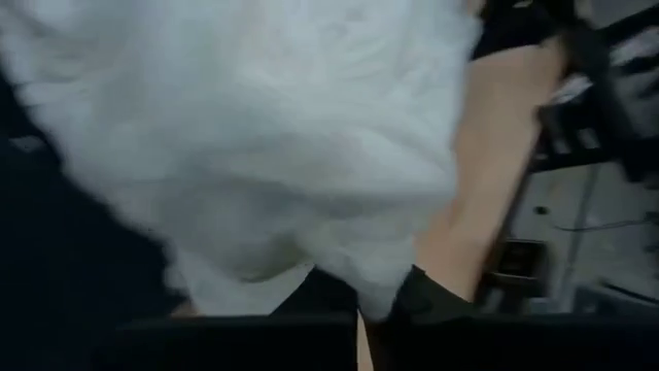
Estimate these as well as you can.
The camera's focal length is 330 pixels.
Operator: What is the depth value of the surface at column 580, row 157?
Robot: 64.4 centimeters
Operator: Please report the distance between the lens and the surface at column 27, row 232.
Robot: 14.7 centimeters
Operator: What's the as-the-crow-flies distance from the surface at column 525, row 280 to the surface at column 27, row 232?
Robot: 35.0 centimeters
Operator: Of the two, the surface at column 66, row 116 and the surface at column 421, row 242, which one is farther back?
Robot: the surface at column 421, row 242
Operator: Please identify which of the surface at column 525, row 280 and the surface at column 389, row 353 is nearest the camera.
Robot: the surface at column 389, row 353
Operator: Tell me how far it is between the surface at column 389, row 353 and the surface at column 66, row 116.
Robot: 17.2 centimeters
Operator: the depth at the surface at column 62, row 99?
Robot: 15.3 centimeters
